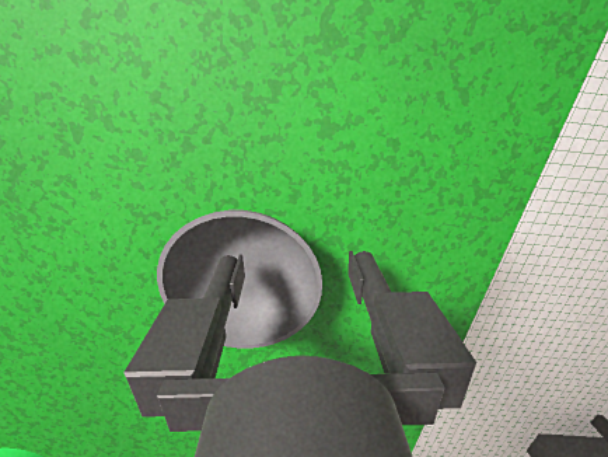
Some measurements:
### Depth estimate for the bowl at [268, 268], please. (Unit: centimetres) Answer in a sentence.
Relative to the camera, the bowl at [268, 268] sits at a depth of 19.1 cm.

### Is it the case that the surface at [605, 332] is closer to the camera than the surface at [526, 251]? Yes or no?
No

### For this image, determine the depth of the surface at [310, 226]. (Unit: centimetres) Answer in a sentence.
The distance from the camera to the surface at [310, 226] is 18.4 cm.

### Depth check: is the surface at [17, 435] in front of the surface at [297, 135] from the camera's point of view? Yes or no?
No

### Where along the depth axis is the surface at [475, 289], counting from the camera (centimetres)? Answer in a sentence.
From the lens, the surface at [475, 289] is about 21.0 cm away.

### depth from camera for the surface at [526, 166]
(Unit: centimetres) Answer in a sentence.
The surface at [526, 166] has a depth from the camera of 17.4 cm.

